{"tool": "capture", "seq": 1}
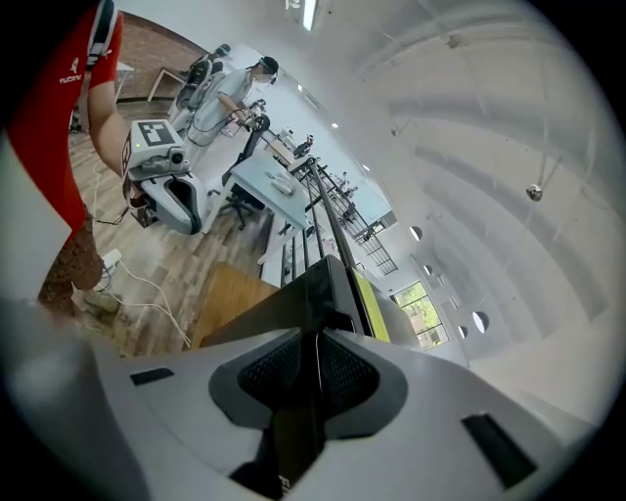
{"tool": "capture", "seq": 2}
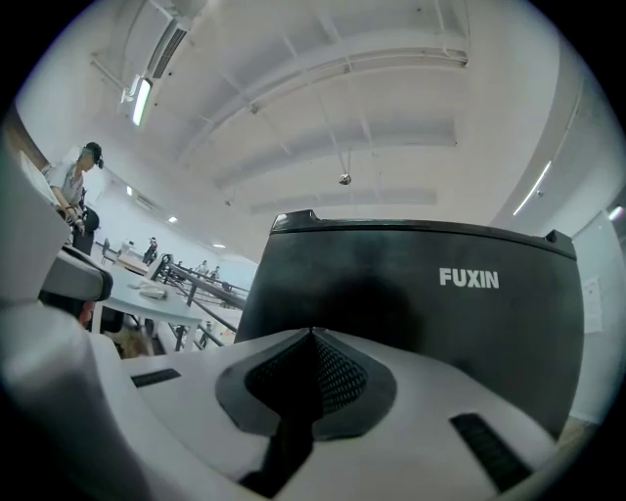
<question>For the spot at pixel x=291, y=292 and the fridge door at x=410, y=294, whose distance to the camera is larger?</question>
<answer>The farther one is the spot at pixel x=291, y=292.</answer>
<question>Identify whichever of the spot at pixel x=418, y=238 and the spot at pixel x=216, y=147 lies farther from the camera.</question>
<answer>It would be the spot at pixel x=216, y=147.</answer>
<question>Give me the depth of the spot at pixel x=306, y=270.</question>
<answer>That's 0.13 m.</answer>
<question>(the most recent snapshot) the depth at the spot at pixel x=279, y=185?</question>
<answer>Its depth is about 3.38 m.</answer>
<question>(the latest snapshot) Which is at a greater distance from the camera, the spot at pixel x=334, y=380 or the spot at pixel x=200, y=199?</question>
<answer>It would be the spot at pixel x=200, y=199.</answer>
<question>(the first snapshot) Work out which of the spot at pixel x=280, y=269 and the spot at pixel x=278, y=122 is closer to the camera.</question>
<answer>The closer one is the spot at pixel x=280, y=269.</answer>
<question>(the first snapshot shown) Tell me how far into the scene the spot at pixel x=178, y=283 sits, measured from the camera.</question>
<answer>The camera is 0.83 m from the spot at pixel x=178, y=283.</answer>
